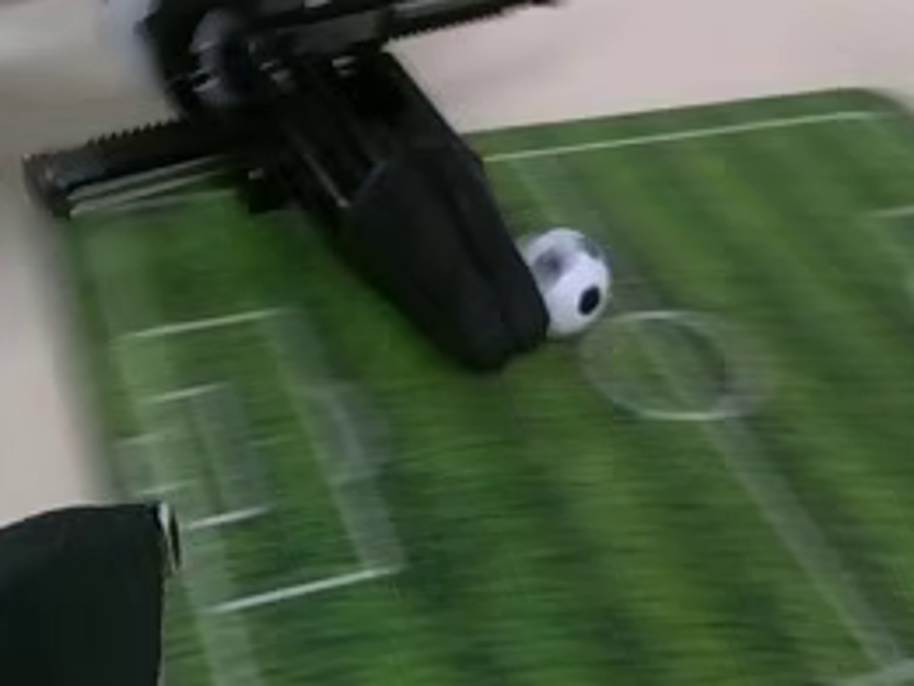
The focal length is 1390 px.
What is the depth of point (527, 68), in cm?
38.7
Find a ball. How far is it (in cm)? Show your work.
Pixel: (569, 267)
Endpoints: (554, 229), (588, 324)
Size in the image = √((588 − 554)² + (324 − 229)²) = 101 px
True size ≈ 2.1 cm
Distance from the camera = focal length × true size / size in the image = 1390 × 2.1 / 101 = 28.9 cm
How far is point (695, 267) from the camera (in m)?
0.32
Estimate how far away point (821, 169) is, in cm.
36.1
